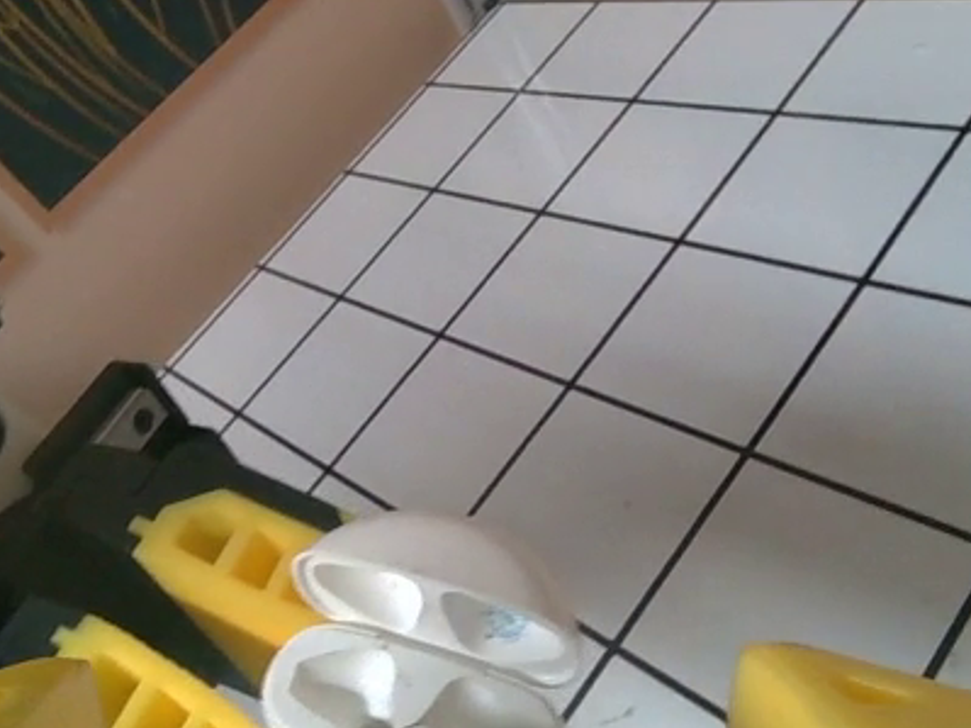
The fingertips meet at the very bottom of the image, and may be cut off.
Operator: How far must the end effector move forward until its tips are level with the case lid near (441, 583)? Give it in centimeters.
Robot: 4.4 cm.
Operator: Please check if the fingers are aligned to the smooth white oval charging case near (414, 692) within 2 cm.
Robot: No.
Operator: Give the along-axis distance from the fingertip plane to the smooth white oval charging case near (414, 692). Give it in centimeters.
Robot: 3.9 cm.
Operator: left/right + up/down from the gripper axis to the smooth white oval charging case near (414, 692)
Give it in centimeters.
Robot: Right 0.2 cm, down 3.9 cm.
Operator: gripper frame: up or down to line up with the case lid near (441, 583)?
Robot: Down.
